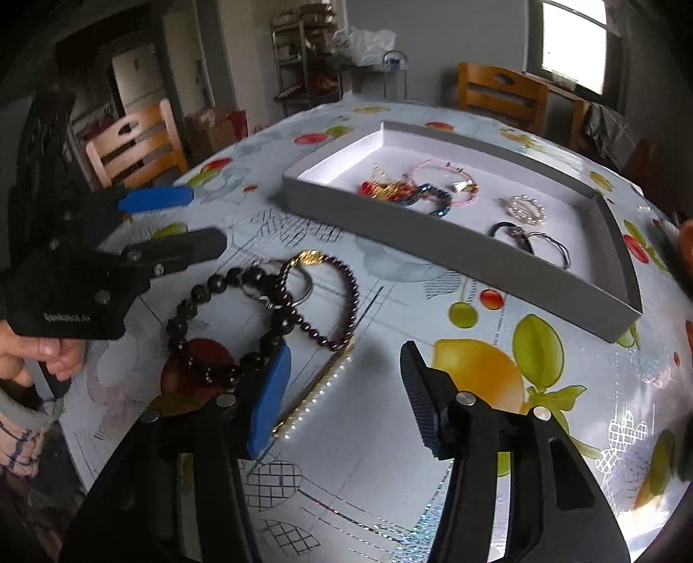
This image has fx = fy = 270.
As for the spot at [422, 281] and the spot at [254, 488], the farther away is the spot at [422, 281].
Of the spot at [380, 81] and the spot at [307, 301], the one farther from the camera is the spot at [380, 81].
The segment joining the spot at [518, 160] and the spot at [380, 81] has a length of 1240 mm.
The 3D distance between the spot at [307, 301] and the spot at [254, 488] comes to 111 mm.
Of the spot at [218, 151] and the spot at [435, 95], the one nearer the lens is the spot at [435, 95].
